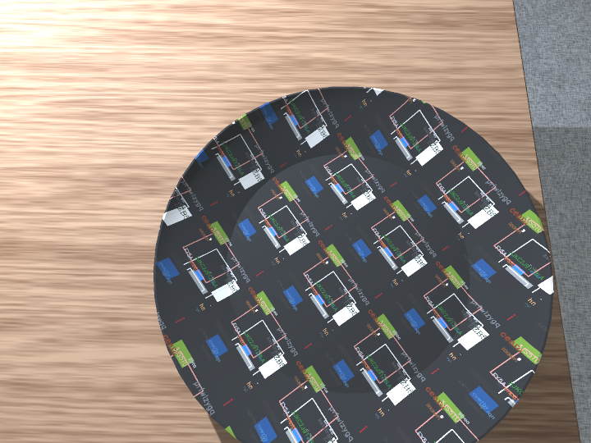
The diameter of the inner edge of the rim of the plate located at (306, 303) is 27.5 cm.
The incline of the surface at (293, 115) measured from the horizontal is 30 degrees.
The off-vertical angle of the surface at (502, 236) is 62 degrees.
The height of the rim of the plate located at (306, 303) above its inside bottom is 2.6 cm.
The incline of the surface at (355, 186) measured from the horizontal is 0 degrees.
